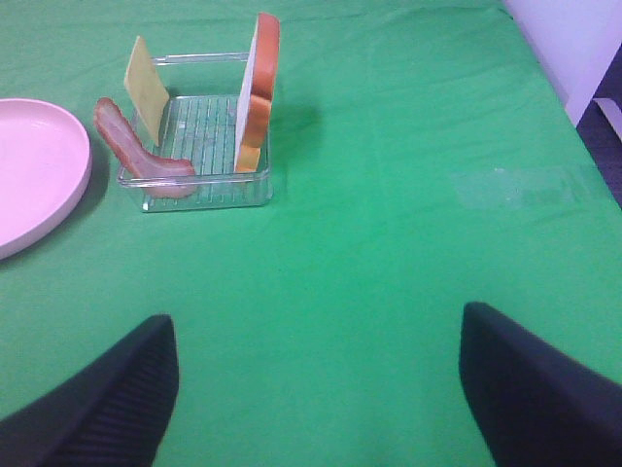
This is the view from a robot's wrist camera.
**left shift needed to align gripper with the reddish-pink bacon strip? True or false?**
true

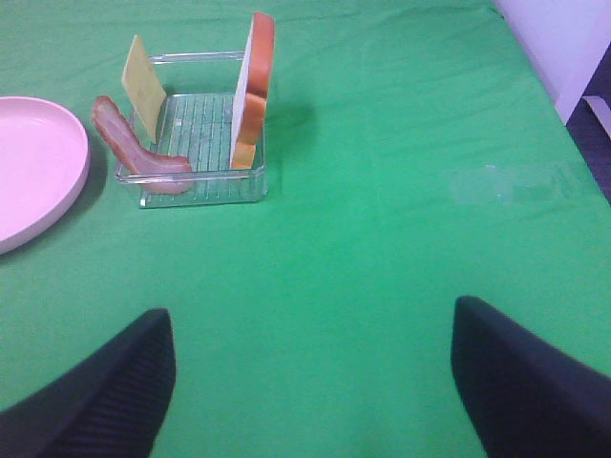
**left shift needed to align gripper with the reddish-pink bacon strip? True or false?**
true

